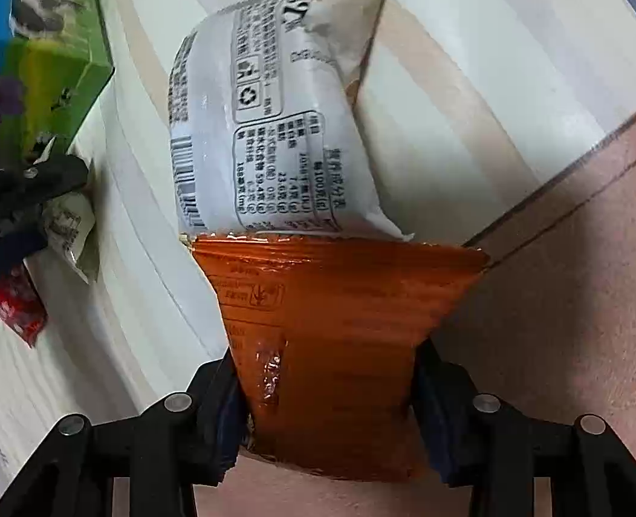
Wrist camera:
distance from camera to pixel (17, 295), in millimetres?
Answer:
198 millimetres
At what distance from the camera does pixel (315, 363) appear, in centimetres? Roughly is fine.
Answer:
8 centimetres
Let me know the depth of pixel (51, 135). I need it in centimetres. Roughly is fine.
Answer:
16 centimetres
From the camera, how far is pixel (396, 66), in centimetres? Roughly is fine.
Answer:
10 centimetres
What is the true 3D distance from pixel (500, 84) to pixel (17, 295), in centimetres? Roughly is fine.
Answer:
29 centimetres
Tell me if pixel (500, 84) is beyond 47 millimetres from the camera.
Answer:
Yes
